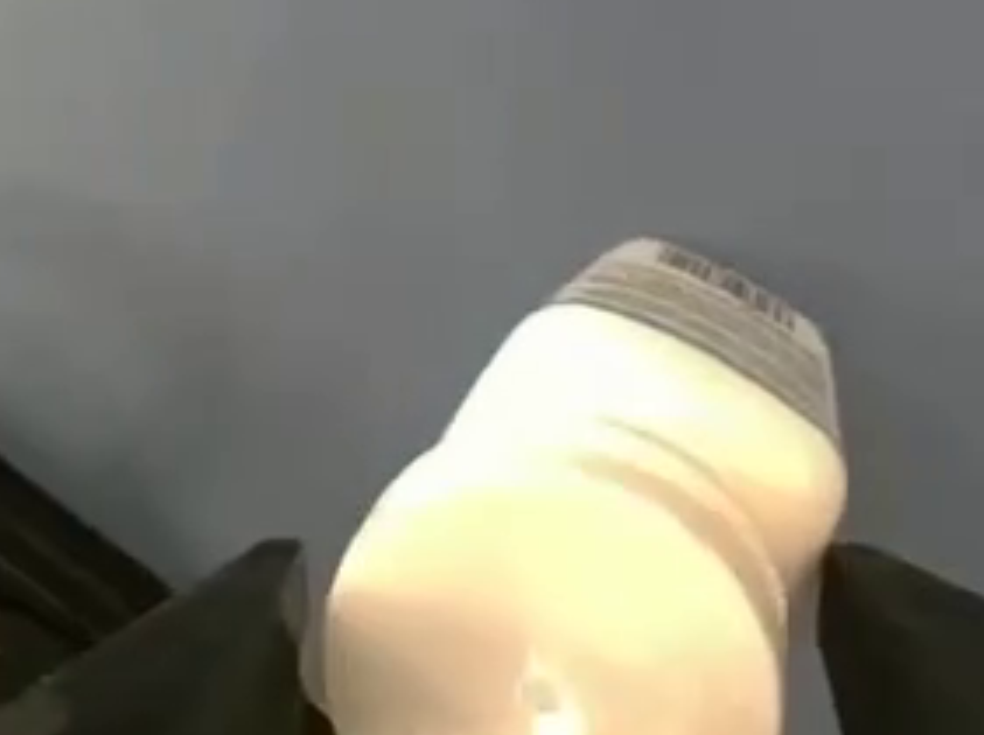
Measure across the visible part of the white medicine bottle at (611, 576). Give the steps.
Physical size ~ 3.1 cm
Edges: (393, 483), (786, 651)
Apparent size = sqrt((786 - 393)**2 + (651 - 483)**2) = 427 px
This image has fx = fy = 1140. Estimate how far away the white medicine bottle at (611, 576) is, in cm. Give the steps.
Distance from the camera = focal length * physical size / apparent size = 1140 * 3.1 / 427 = 8.3 cm
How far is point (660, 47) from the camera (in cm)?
14.8
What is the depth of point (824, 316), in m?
0.151
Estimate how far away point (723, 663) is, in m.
0.080
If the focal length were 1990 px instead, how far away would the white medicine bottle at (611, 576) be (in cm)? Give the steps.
Distance from the camera = focal length * physical size / apparent size = 1990 * 3.1 / 427 = 14.4 cm
